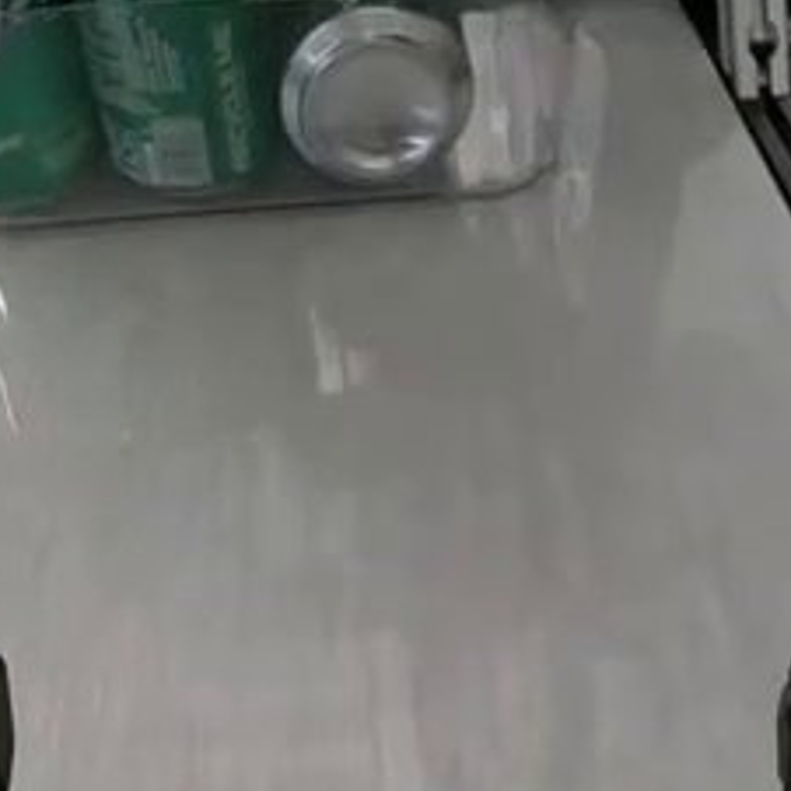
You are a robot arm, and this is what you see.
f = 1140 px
Distance of the silver lid at (376, 92) from the lens in centimetres?
37.1 centimetres
Teleop here, how wide is the silver lid at (376, 92) so I can set the jaws in centimetres?
6.2 centimetres
